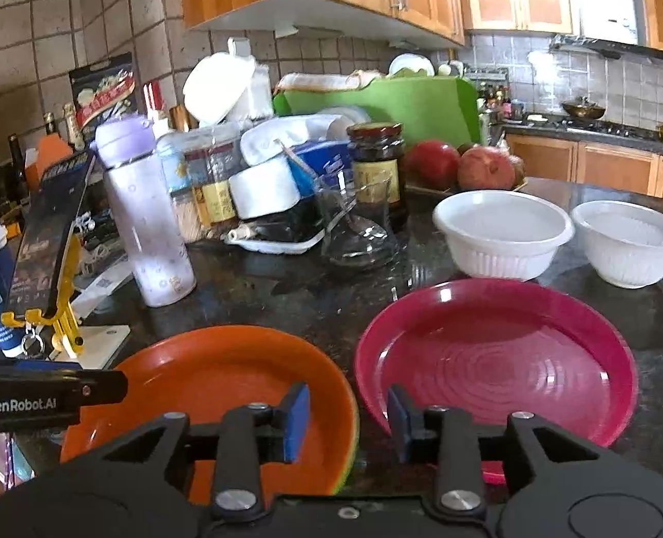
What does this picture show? It shows a robot gripper over a dark, shiny kitchen counter with an orange plate, a pink plate, two white bowls and a clutter of jars and other items.
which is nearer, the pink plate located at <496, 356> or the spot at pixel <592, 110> the pink plate located at <496, 356>
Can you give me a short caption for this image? A black gripper reaches toward colorful plates on a cluttered kitchen counter.
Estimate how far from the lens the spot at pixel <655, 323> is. around 22.5 cm
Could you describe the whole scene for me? A black two-fingered gripper is in the foreground, in front of an orange plate and a pink plate on a dark, glossy counter. Behind them are a lilac-topped bottle, jars, a clear glass vessel, two white bowls, some round reddish fruit and a big green plastic item. Wooden cabinets, tiled walls and a stove with a pan on it fill the background.
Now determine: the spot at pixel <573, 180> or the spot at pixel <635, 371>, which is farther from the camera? the spot at pixel <573, 180>
